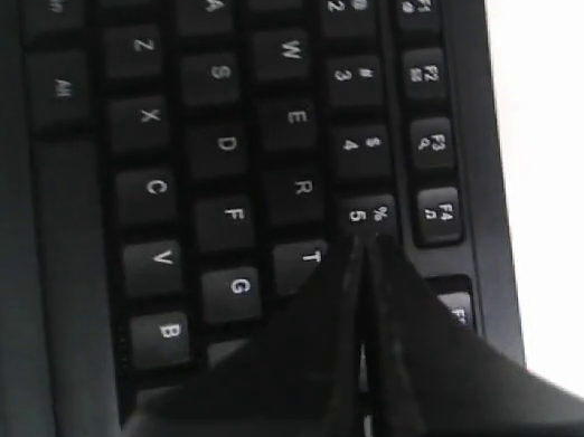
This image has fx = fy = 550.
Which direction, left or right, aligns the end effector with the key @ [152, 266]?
Left.

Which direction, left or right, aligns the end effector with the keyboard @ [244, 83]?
Left.

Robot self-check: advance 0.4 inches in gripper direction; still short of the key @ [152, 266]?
Yep.

